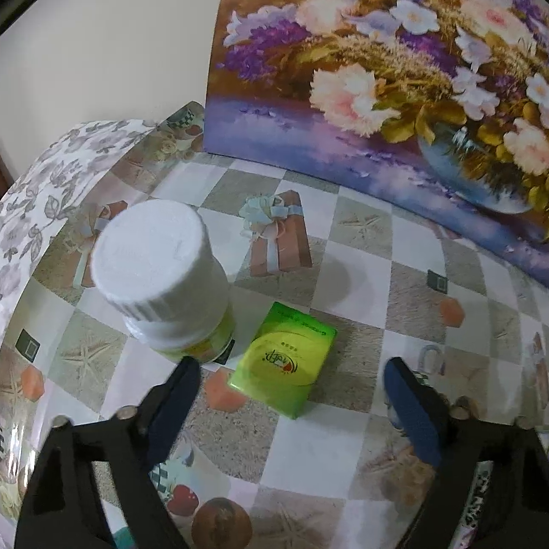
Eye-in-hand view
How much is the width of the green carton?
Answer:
Around 4.6 centimeters, I'd say.
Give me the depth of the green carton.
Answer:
Depth: 15.1 centimeters.
